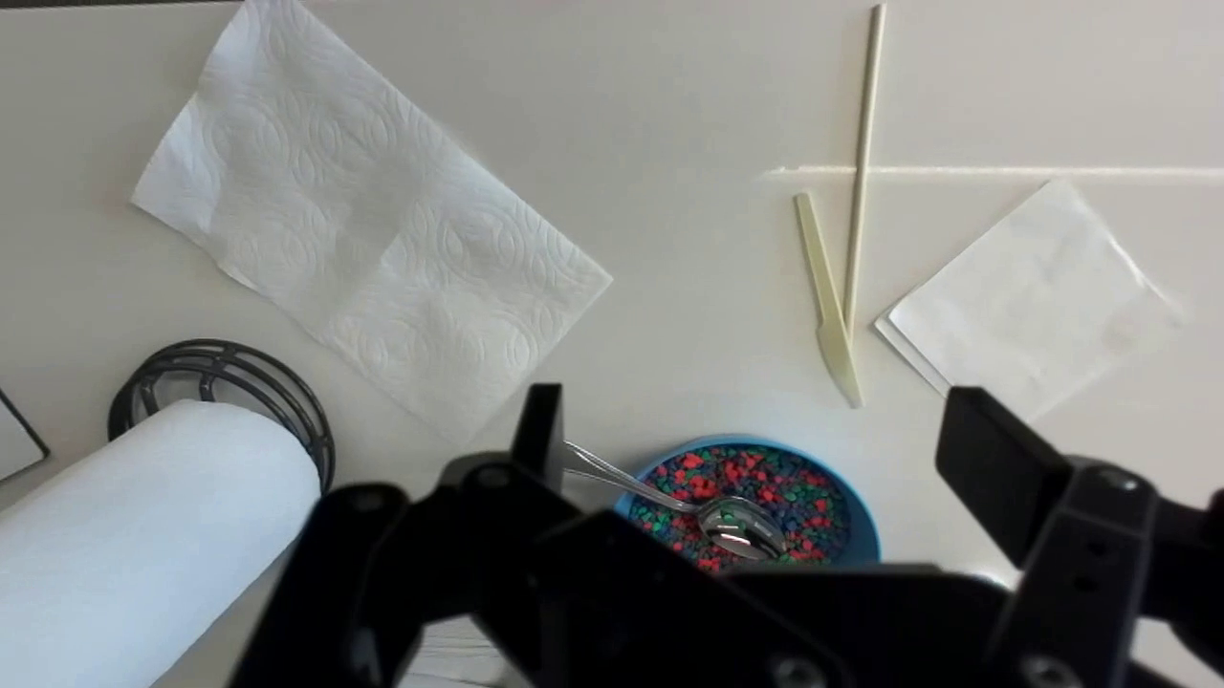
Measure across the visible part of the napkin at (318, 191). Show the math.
Actual size: about 28.2 cm
Endpoints: (197, 86), (528, 374)
Size in pixels = sqrt((528 - 197)^2 + (374 - 86)^2) = 439 px
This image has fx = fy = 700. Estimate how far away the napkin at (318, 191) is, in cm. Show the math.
Distance from the camera = focal length * actual size / size in pixels = 700 * 28.2 / 439 = 45.0 cm
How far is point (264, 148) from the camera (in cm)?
46.0
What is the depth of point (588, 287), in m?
0.464
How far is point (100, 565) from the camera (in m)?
0.338
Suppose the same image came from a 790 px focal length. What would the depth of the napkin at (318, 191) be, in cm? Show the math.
Distance from the camera = focal length * actual size / size in pixels = 790 * 28.2 / 439 = 50.7 cm
